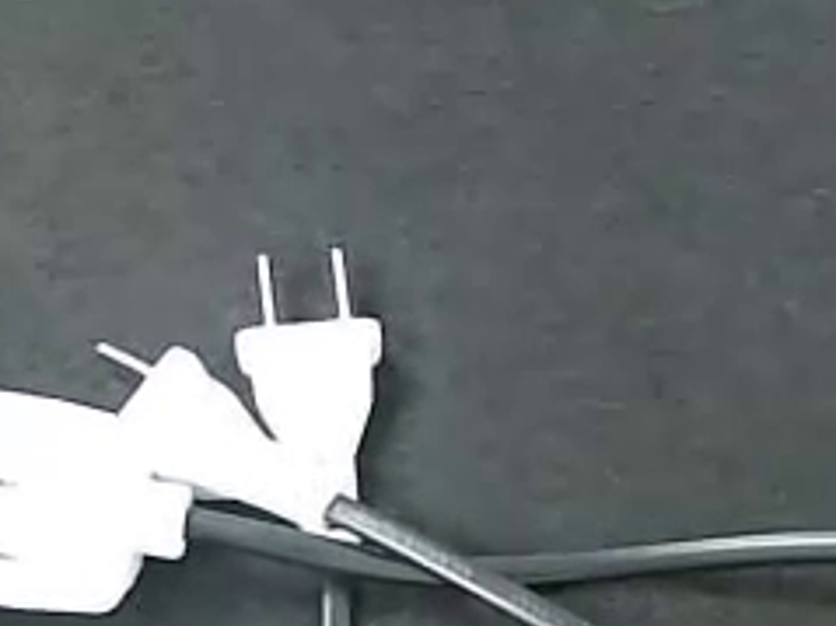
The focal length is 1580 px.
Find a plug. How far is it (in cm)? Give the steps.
Position in the image: (306, 368)
Opposite edges: (236, 354), (373, 381)
Size in pixels = sqrt((373 - 236)^2 + (381 - 354)^2) = 140 px
True size: about 2.3 cm
Distance = focal length * true size / size in pixels = 1580 * 2.3 / 140 = 26.0 cm
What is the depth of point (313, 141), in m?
0.285
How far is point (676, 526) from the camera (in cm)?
24.9
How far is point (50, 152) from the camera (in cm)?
29.0
